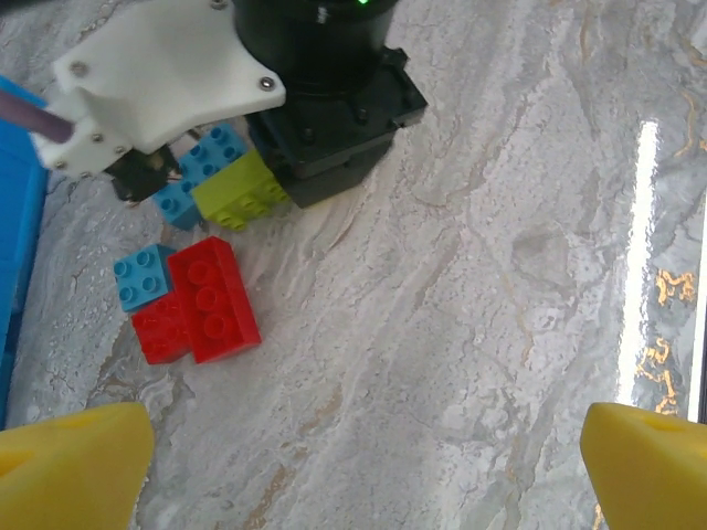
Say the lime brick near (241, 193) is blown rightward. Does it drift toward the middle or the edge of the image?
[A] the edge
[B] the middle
[B] the middle
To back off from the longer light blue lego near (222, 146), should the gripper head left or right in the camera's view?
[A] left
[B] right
[B] right
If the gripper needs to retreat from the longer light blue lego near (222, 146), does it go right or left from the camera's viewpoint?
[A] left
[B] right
[B] right
